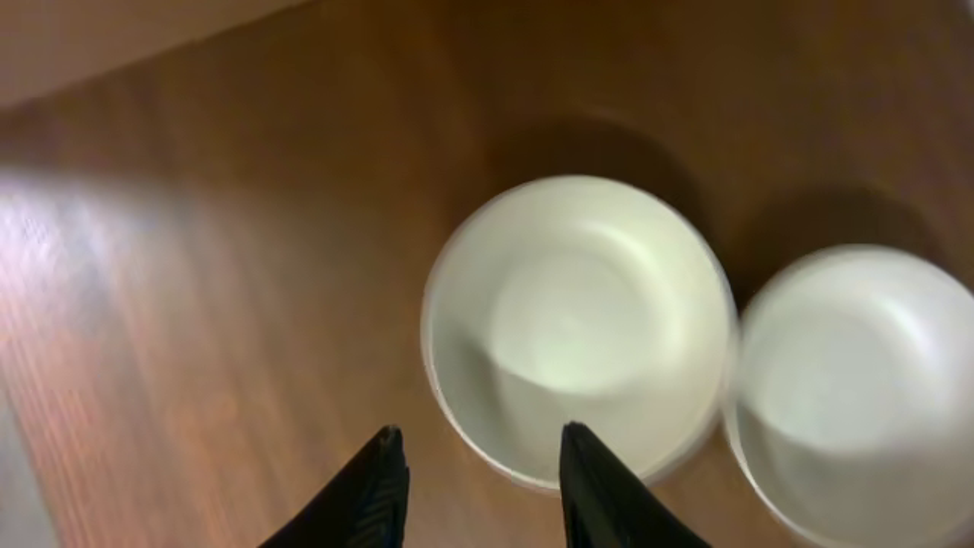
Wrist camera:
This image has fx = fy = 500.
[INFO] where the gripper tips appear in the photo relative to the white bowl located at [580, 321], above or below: Below.
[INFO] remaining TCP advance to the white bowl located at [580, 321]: 24.3cm.
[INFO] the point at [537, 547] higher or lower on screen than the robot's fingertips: Lower.
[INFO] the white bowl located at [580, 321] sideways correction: 6.8cm right.
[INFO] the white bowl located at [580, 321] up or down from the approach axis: Down.
